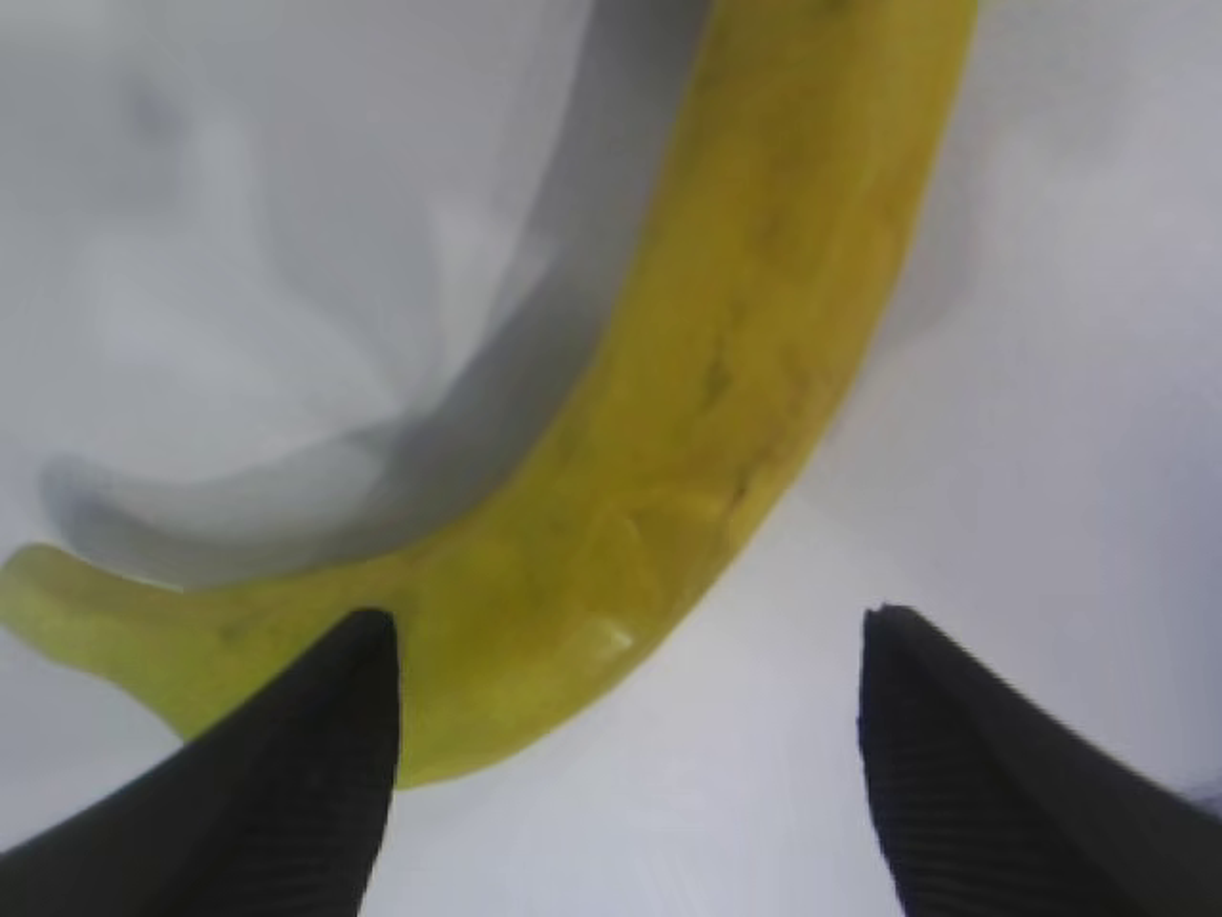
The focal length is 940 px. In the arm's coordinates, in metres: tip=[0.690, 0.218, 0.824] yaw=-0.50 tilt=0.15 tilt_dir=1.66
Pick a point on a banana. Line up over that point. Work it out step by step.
Banana: pixel (707, 390)
Going straight down, the gripper lands at: (632, 655)
Offset right in the picture: about 0.009 m
Offset up in the picture: about 0.037 m
Picture right, in the arm's axes = (cos(yaw), sin(yaw)) = (cos(-0.50), sin(-0.50)) = (0.878, -0.479)
Picture up, in the arm's axes = (-sin(yaw), cos(yaw)) = (0.479, 0.878)
Move = offset right * picture right + offset up * picture up = 0.009 * (0.878, -0.479) + 0.037 * (0.479, 0.878) = (0.026, 0.028) m
Goal = tip + move = (0.690, 0.218) + (0.026, 0.028) = (0.716, 0.246) m
Distance to move = sqrt(0.026^2 + 0.028^2) = 0.038 m
Lined up before the move (within 0.02 m)? 0.038 >= 0.02, so no
